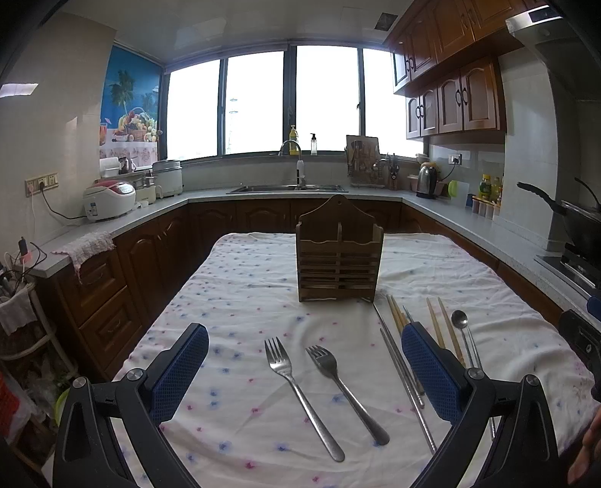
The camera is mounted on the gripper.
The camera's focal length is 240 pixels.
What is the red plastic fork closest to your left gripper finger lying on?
The fork is silver metal, lying on a tablecloth.

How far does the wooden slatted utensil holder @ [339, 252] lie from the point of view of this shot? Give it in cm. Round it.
About 39 centimeters from the camera.

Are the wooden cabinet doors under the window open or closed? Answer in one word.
Closed

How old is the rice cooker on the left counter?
I can't tell its age from the photo.

